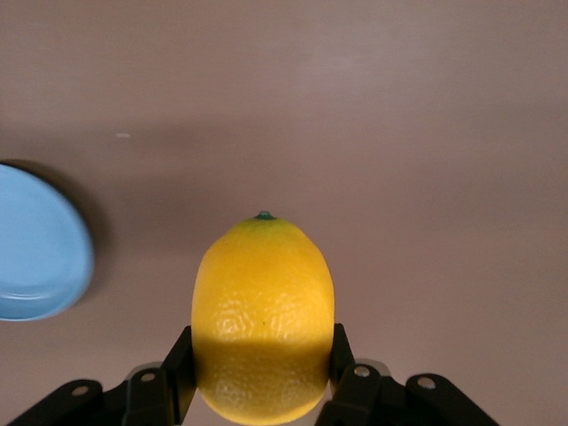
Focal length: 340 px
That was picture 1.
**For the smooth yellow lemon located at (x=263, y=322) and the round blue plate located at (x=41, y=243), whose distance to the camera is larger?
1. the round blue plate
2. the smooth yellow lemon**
1. the round blue plate

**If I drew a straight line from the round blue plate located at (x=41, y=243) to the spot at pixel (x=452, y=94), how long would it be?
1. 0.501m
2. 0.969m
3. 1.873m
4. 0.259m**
1. 0.501m

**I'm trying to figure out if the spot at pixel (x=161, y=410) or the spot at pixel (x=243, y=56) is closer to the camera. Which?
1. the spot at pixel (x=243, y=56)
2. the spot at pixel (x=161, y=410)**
2. the spot at pixel (x=161, y=410)

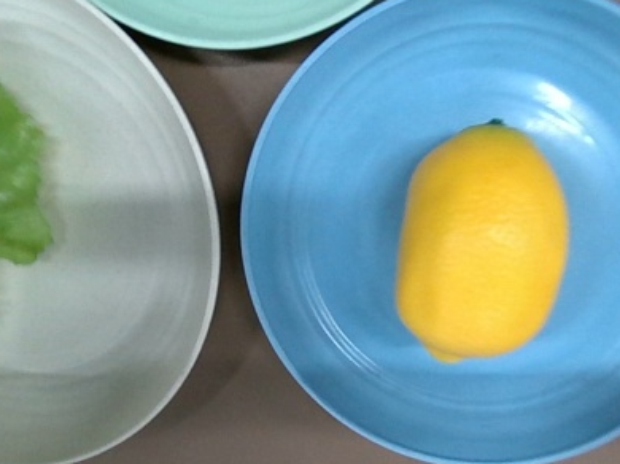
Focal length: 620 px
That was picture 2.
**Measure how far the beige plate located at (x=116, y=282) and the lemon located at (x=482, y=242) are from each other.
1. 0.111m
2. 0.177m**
2. 0.177m

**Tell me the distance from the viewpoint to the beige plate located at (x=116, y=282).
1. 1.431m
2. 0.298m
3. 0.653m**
2. 0.298m

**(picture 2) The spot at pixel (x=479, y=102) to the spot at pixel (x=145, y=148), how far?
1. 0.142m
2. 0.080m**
1. 0.142m

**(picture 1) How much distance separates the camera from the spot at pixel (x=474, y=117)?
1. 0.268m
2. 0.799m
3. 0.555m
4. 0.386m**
4. 0.386m

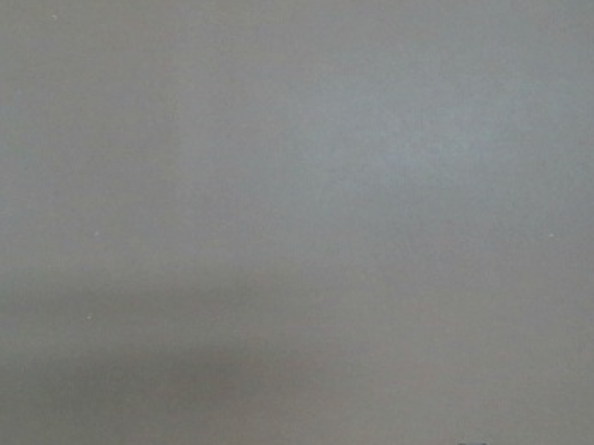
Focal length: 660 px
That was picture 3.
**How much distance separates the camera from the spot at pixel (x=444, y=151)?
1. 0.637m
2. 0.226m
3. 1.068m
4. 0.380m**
1. 0.637m

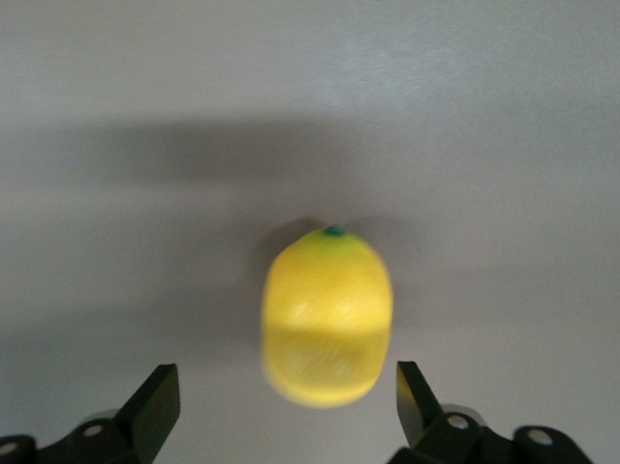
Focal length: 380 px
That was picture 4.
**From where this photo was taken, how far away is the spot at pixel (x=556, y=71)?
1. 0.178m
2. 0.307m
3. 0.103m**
1. 0.178m

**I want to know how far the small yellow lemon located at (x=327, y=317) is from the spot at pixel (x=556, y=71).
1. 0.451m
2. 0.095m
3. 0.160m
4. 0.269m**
3. 0.160m

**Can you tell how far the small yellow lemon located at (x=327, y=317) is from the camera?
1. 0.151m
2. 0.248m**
1. 0.151m

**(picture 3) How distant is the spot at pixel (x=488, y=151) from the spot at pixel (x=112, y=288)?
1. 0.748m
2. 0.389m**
2. 0.389m

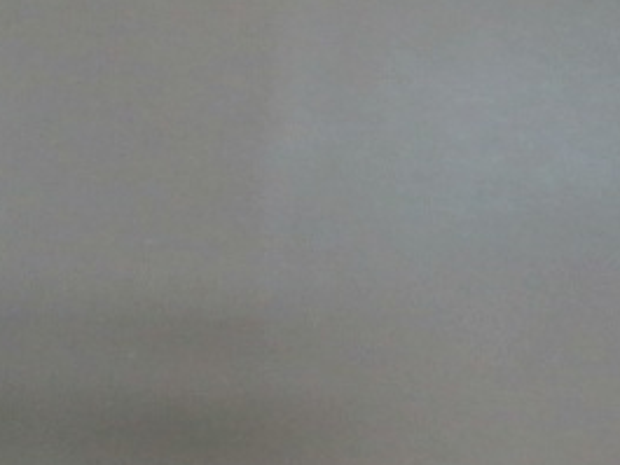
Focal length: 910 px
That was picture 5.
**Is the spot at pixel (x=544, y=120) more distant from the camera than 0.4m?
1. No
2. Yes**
2. Yes

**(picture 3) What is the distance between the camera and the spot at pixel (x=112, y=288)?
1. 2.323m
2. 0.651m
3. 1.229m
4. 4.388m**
2. 0.651m

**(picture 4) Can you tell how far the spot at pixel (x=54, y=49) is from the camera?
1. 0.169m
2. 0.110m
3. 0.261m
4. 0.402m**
1. 0.169m

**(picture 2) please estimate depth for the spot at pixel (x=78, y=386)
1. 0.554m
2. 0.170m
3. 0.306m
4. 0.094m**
3. 0.306m

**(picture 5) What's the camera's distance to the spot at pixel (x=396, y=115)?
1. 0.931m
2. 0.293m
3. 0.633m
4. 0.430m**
3. 0.633m

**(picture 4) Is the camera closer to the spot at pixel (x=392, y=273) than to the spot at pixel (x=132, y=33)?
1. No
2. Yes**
1. No

